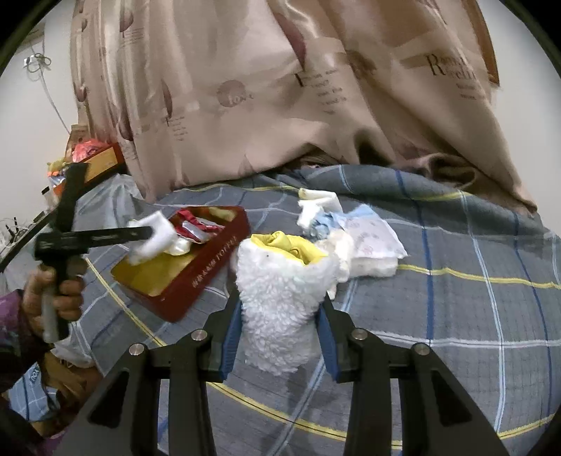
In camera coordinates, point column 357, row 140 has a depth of 33.4 cm.
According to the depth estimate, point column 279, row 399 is 15.7 cm from the camera.
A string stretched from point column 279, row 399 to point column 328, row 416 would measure 4.7 cm.
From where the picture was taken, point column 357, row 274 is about 25.8 cm away.
